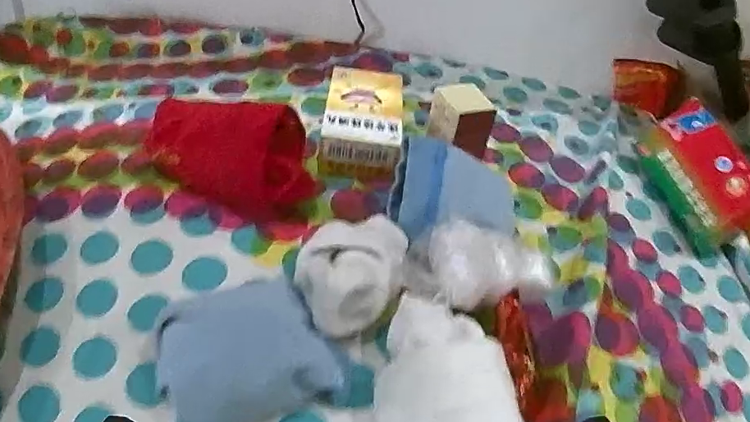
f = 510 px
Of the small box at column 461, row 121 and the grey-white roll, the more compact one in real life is the small box.
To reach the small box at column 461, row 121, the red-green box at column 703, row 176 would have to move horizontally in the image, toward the left.
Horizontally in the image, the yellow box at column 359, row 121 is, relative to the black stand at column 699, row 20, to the left.
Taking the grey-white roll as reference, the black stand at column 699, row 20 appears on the right side in the photo.
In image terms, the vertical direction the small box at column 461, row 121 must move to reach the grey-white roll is down.
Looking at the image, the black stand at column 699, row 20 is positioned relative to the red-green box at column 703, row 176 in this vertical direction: up.
